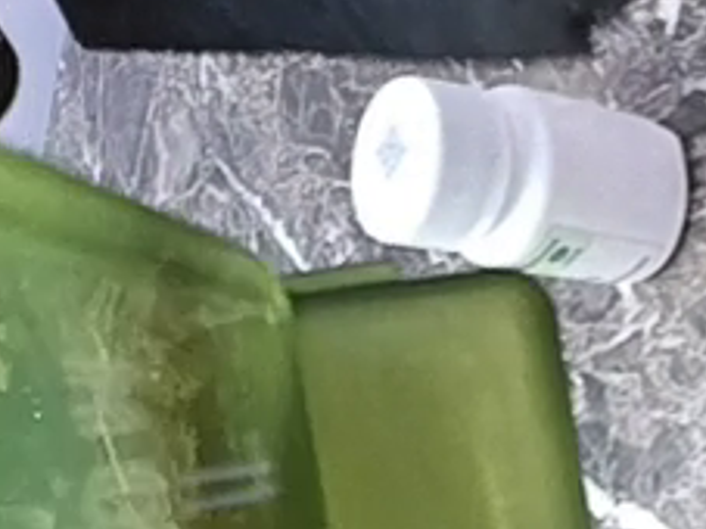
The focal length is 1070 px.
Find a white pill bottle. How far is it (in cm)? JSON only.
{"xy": [511, 175], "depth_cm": 15.4}
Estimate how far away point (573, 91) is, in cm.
19.9
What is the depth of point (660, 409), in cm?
18.1
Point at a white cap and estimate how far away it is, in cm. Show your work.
Pixel: (433, 144)
Opposite edges: (417, 248), (444, 86)
Apparent size = sqrt((444 - 417)^2 + (248 - 86)^2) = 164 px
Actual size ≈ 2.4 cm
Distance = focal length * actual size / apparent size = 1070 * 2.4 / 164 = 15.7 cm
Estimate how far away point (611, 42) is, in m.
0.189
